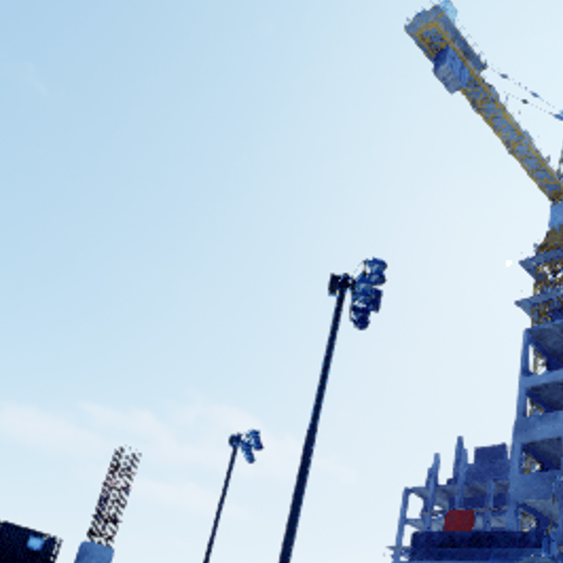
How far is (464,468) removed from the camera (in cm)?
7273

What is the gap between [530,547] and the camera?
16.0 metres

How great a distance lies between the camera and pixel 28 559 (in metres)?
41.8

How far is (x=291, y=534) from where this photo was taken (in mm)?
18033

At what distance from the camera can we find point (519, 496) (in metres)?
38.7

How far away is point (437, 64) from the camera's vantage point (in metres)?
57.0

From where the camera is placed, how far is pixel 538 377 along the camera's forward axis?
42.6 metres

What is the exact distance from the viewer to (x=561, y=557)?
32.6m

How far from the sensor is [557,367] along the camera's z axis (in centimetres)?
4755
